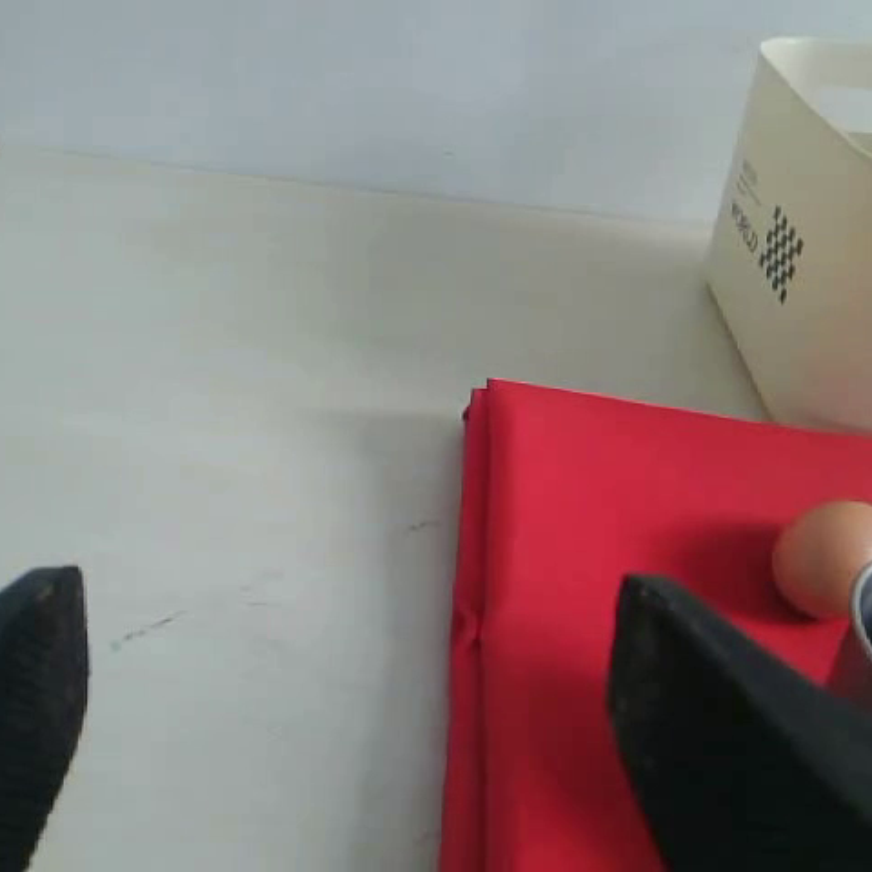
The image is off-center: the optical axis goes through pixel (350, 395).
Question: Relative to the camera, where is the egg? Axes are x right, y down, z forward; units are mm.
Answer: (169, 52, 319)

